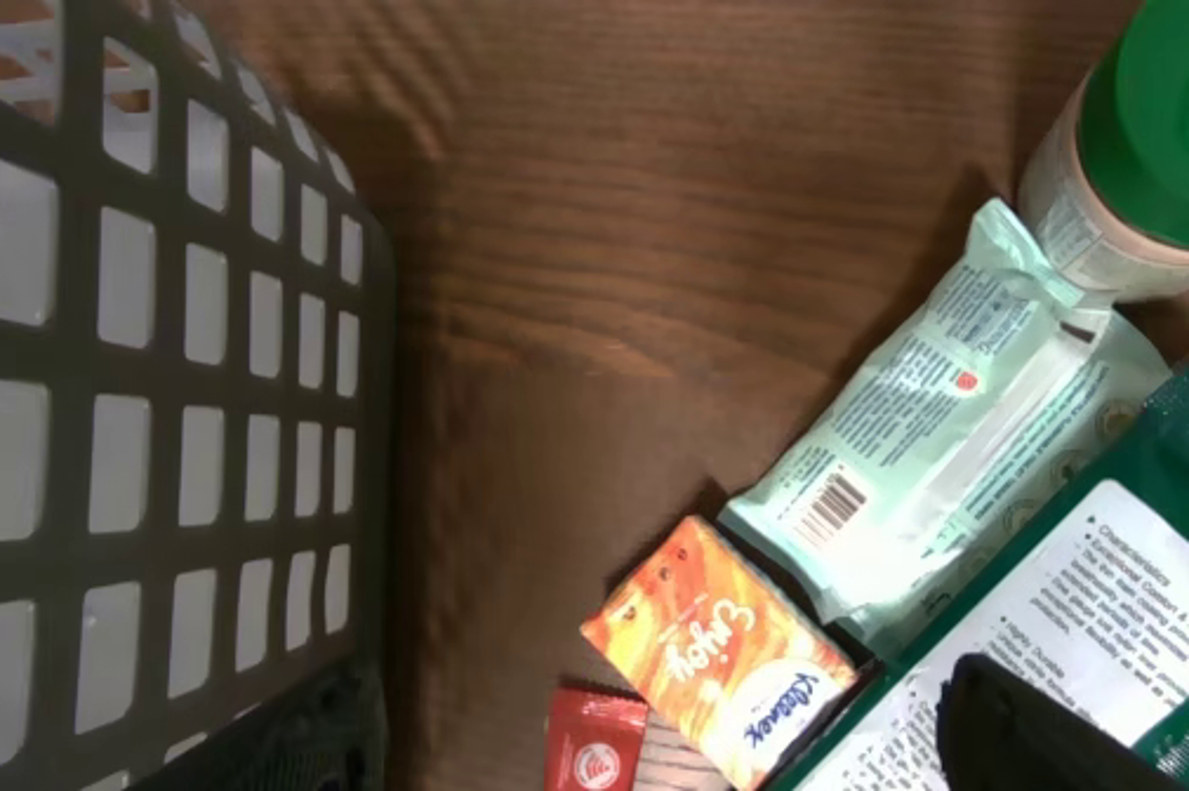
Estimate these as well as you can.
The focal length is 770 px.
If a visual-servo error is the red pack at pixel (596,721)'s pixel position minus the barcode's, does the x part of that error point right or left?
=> left
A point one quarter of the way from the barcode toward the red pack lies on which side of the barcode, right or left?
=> left
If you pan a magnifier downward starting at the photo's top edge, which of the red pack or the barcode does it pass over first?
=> the barcode
